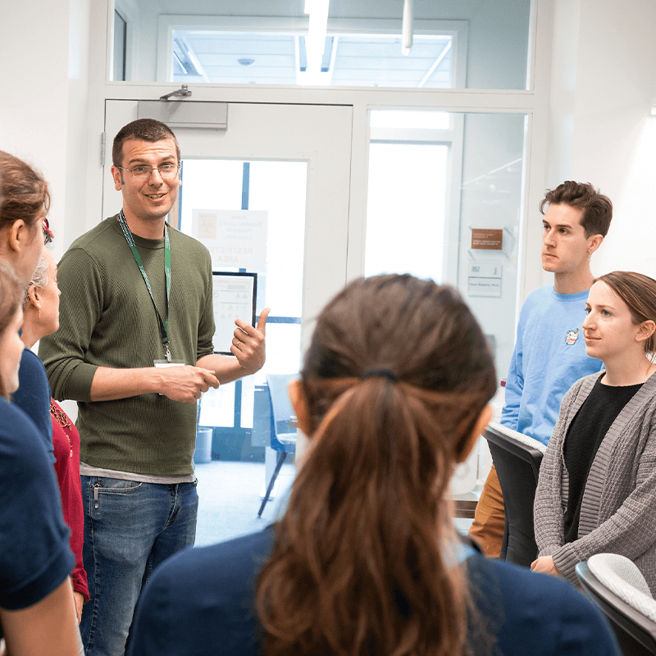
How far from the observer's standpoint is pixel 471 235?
3191 millimetres

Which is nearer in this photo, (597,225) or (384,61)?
(597,225)

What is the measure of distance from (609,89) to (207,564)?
297 centimetres

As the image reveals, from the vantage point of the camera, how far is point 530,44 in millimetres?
3189

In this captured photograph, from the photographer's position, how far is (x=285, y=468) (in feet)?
10.5

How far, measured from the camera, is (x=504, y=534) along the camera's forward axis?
7.17 feet

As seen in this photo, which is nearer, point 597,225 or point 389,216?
point 597,225

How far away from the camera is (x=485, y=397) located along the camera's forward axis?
2.04 feet

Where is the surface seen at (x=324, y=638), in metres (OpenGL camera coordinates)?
(0.00, -0.26, -0.55)

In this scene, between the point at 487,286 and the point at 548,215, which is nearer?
the point at 548,215

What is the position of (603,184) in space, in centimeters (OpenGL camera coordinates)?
(122, 63, -292)

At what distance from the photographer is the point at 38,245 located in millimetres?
1235

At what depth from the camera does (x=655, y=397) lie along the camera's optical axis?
179 cm

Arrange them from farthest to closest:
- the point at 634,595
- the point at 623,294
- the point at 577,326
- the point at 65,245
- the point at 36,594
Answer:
1. the point at 65,245
2. the point at 577,326
3. the point at 623,294
4. the point at 634,595
5. the point at 36,594

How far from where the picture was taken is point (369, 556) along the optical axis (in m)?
0.54

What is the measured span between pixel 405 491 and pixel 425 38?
308 centimetres

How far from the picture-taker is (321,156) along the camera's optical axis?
3150mm

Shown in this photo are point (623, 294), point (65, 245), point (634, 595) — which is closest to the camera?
point (634, 595)

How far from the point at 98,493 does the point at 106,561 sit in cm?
17

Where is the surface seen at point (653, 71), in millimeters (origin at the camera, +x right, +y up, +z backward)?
(1436, 1129, -2918)

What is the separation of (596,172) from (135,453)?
2309mm

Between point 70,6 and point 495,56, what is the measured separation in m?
1.96

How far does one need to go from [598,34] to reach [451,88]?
662 millimetres
